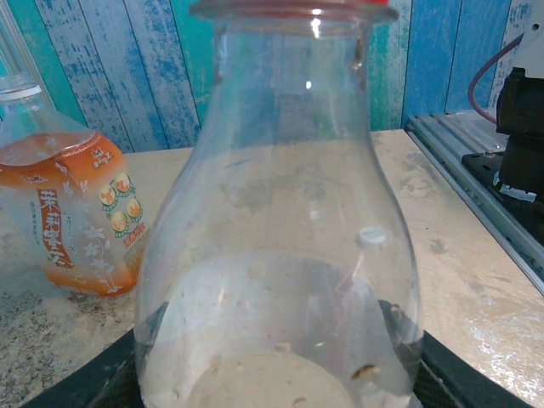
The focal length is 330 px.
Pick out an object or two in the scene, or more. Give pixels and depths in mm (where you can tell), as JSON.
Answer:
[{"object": "slim clear bottle", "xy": [280, 255]}, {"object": "orange-label bottle", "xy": [76, 221], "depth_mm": 264}]

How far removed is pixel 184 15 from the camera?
0.576m

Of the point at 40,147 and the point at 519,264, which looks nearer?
the point at 40,147

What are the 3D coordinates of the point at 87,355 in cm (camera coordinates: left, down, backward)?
(15.1, 12.3, -26.7)

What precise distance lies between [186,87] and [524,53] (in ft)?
1.749

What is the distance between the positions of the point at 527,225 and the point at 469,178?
0.109 m

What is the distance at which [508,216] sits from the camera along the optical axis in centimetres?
35.3

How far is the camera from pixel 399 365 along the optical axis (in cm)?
6.8

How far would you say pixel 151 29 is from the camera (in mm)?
591

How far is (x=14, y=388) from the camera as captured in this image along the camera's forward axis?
0.819 ft

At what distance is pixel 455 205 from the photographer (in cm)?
38.7

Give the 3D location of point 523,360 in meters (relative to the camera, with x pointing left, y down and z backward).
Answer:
(-0.172, 0.107, -0.226)

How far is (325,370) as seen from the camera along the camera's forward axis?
0.062m

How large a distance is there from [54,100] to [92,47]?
0.148 metres

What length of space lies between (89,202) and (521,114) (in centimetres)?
39.9

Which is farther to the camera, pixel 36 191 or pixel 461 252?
pixel 461 252

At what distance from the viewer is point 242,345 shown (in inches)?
2.50

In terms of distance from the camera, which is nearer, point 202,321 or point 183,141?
point 202,321
